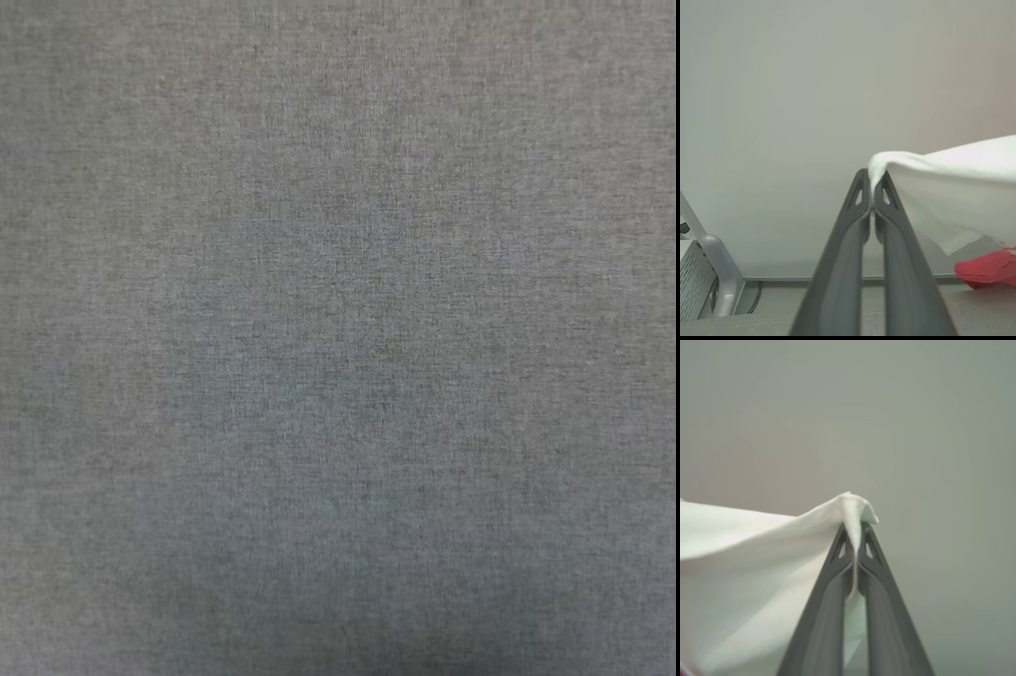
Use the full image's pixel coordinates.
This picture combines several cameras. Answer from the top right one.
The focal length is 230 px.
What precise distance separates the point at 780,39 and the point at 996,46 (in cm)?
24.2

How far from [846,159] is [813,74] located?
126 millimetres

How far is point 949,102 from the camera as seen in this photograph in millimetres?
279

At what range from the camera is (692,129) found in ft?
1.071

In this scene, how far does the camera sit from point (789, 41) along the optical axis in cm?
25.1

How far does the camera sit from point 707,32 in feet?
0.821

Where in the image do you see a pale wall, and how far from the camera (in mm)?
(798, 94), 285 mm

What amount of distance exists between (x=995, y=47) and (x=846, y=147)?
0.217 metres

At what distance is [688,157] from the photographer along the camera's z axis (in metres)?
0.358

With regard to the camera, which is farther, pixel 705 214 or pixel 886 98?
pixel 705 214

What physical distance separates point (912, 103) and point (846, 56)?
99 millimetres

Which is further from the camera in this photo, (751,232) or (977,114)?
(751,232)

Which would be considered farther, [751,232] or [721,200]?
[751,232]

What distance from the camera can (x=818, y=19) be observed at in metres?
0.236

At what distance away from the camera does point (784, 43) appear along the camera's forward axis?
25.2 centimetres

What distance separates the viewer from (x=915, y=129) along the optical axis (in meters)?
0.306

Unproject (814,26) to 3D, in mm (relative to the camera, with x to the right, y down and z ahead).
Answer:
(-35, -151, 240)

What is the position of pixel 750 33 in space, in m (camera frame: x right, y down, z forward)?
(-0.106, -0.147, 0.248)
